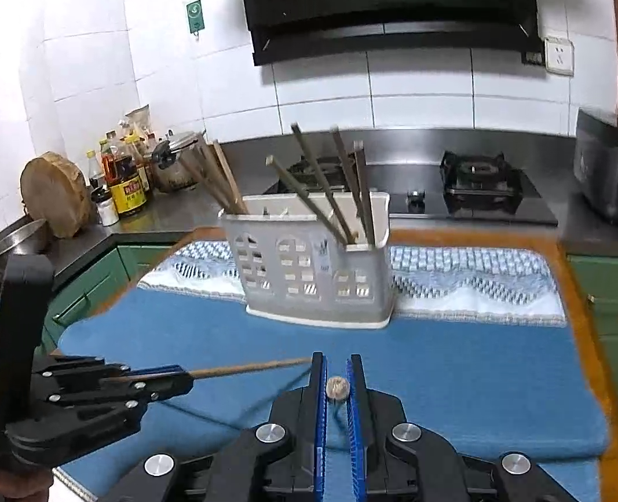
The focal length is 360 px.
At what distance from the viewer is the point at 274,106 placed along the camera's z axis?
1184 millimetres

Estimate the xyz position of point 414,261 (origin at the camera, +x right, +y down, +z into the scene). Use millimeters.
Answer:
(158, 15, 518)

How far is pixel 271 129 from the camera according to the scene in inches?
48.54

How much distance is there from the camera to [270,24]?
96.0 centimetres

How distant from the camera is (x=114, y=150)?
105.3 cm

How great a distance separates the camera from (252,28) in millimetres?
984

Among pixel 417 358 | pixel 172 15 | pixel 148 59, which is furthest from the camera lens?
pixel 148 59

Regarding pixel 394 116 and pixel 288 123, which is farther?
pixel 288 123

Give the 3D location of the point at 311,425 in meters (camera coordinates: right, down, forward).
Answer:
(0.000, 0.043, 0.081)

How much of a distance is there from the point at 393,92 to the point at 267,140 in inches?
18.49

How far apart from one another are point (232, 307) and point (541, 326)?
405 millimetres

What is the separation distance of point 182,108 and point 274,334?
1.201 metres

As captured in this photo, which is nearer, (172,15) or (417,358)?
(417,358)

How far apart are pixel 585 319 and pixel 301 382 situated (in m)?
0.364

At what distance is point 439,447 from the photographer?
6.9cm

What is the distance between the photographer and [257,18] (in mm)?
960

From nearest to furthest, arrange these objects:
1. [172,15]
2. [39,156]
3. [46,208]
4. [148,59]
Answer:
[39,156], [46,208], [172,15], [148,59]

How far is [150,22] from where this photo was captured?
1.144m

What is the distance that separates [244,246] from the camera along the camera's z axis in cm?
41.5

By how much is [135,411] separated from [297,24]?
1137mm

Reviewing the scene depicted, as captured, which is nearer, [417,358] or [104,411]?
[104,411]

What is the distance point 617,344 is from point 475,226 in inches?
19.58

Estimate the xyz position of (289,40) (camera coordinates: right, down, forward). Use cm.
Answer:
(-7.2, -68.0, 100.9)
